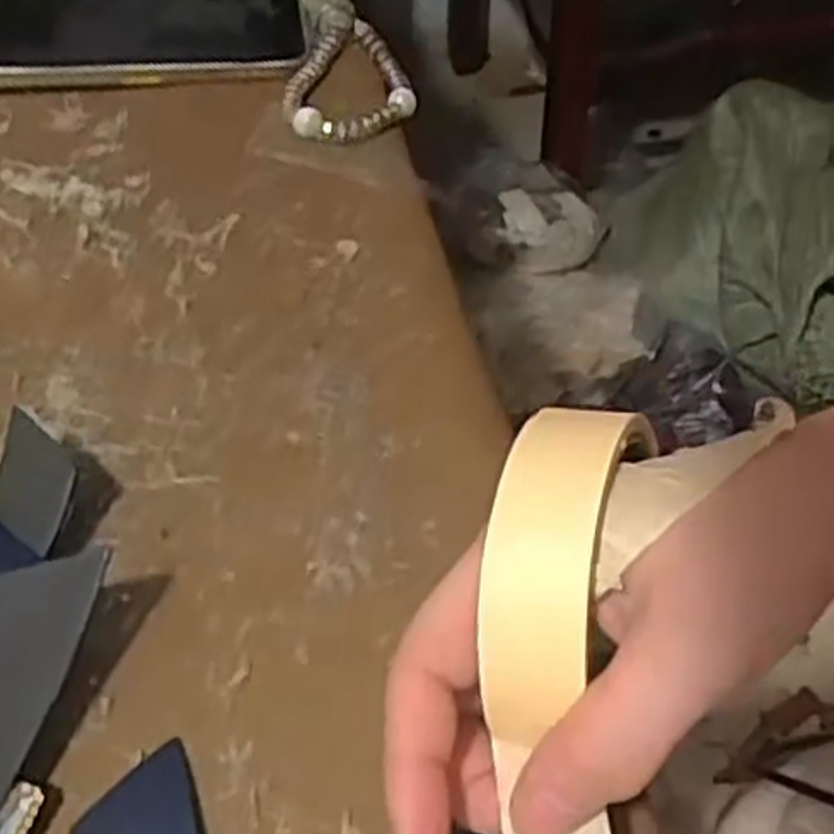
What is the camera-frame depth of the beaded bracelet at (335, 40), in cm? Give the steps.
Edge pixels: (349, 3), (349, 143)
Real size parallel to the image plane ~ 6.9 cm
Size in the image = 143 - 3 = 140 px
Focal length ~ 1110 px
Distance from the camera = focal length * real size / size in the image = 1110 * 6.9 / 140 = 54.7 cm
